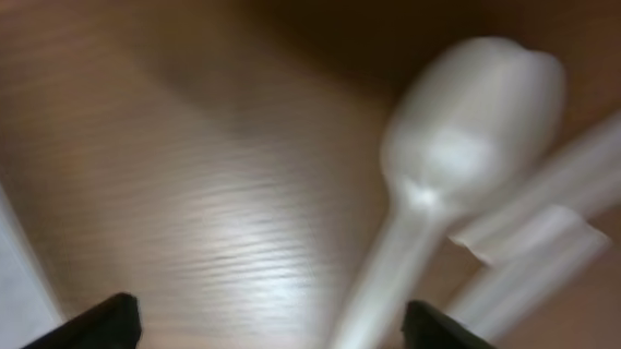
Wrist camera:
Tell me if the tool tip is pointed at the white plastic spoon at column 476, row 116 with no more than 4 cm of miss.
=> No
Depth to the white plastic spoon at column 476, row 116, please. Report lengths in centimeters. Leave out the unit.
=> 14.1
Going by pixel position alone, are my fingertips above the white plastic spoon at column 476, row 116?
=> No
